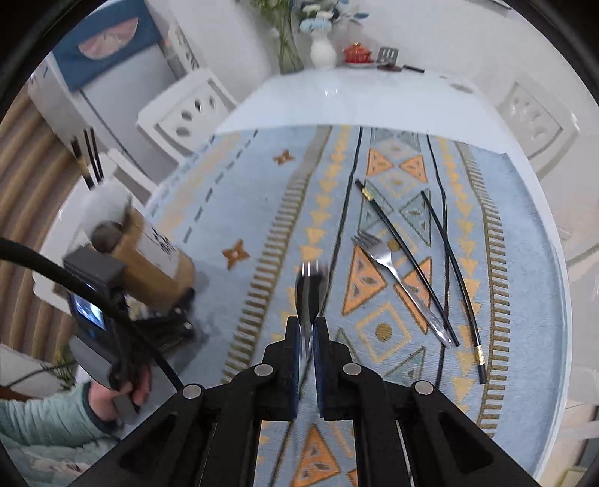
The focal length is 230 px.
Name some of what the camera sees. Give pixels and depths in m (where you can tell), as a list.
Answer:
- wooden holder (157, 262): 0.222 m
- fork (309, 289)
- tabletop (337, 101): 0.445 m

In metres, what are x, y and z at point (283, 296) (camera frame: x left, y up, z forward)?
(0.018, -0.033, 0.244)

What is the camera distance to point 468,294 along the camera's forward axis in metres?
0.195

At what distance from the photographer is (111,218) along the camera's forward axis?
163 millimetres

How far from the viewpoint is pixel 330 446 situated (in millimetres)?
165

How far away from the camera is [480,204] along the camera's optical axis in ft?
0.772

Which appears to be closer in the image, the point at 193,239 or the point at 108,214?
the point at 108,214

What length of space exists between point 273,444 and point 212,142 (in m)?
0.579

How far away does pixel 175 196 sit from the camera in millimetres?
380

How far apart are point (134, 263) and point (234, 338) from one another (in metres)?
0.135

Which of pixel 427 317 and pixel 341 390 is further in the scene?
pixel 427 317

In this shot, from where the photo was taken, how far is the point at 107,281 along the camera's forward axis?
5.37 inches

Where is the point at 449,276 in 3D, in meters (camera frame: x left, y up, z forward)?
(-0.160, -0.011, 0.210)

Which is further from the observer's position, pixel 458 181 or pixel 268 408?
pixel 458 181

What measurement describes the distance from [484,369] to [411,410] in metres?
0.181

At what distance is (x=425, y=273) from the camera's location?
21.8 centimetres

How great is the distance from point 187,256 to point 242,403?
27.0cm

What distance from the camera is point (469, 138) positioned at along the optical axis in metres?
0.311
